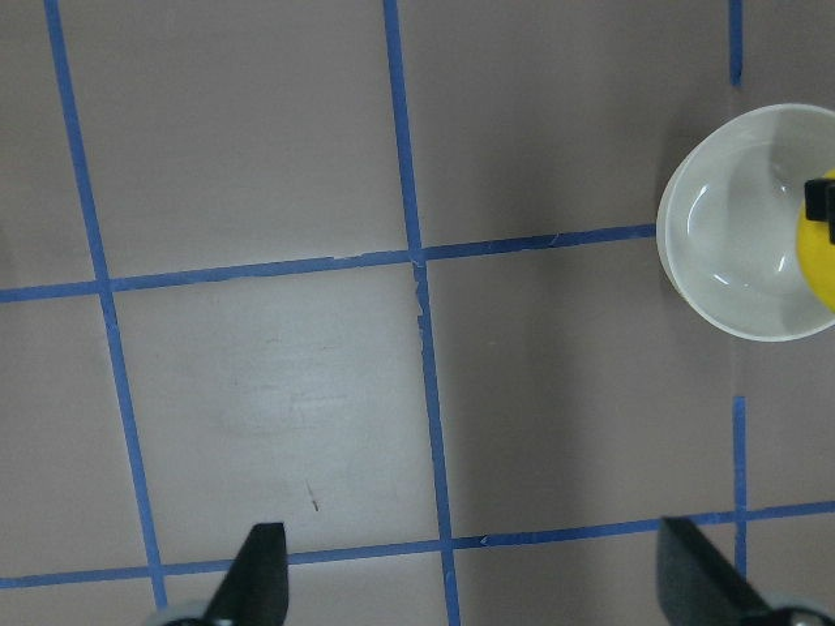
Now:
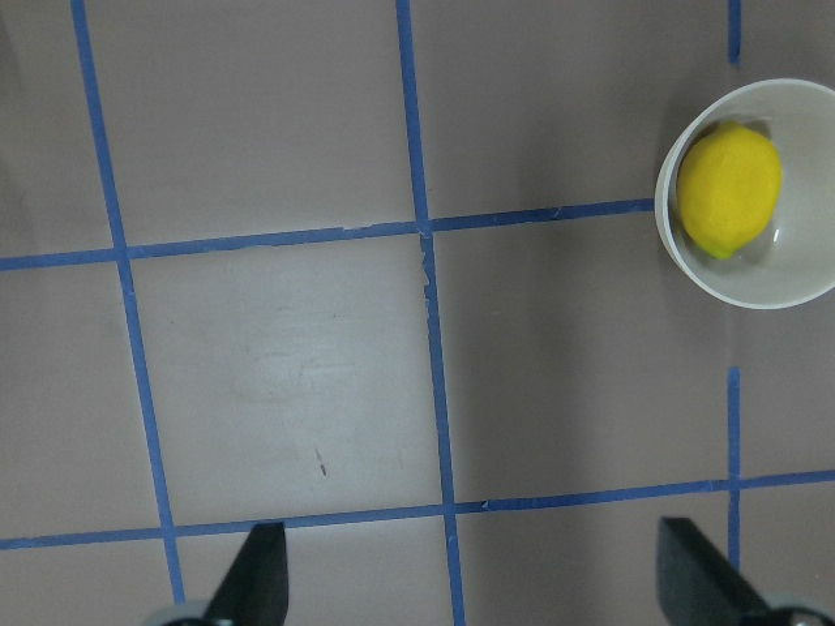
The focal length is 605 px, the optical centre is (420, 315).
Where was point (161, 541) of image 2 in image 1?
[148, 581]
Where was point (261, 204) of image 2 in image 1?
[248, 233]
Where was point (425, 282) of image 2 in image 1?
[419, 312]
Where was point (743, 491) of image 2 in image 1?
[749, 522]
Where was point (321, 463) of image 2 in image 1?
[313, 499]
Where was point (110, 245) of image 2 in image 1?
[92, 278]
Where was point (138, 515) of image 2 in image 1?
[125, 554]
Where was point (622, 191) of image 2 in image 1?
[622, 216]
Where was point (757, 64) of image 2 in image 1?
[760, 88]
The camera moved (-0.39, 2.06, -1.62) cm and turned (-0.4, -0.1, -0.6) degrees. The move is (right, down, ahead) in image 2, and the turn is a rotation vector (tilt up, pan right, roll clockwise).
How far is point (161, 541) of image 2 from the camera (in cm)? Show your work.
Match in image 1: (148, 581)
Lens distortion: small
With the camera's turn undone = (148, 581) rotated by (0.4, 0.1, 0.6) degrees = (147, 573)
Shift in y = 573 - 541 = 32 px
Pixels from centre = 573 - 315 = 258 px
Depth = (focal length * move down - pixels from centre * move ahead) / shift = (605 * 2.06 - 258 * (-1.62)) / 32 = (1246.3 - (-417.96)) / 32 = 1664.26 / 32 = 52.0 cm
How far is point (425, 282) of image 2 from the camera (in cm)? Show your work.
Match in image 1: (419, 312)
Lens distortion: small
With the camera's turn undone = (419, 312) rotated by (0.4, 0.1, 0.6) degrees = (420, 308)
Shift in y = 308 - 282 = 26 px
Pixels from centre = 308 - 315 = -7 px
Depth = (focal length * move down - pixels from centre * move ahead) / shift = (605 * 2.06 - (-7) * (-1.62)) / 26 = (1246.3 - 11.34) / 26 = 1234.96 / 26 = 47.5 cm
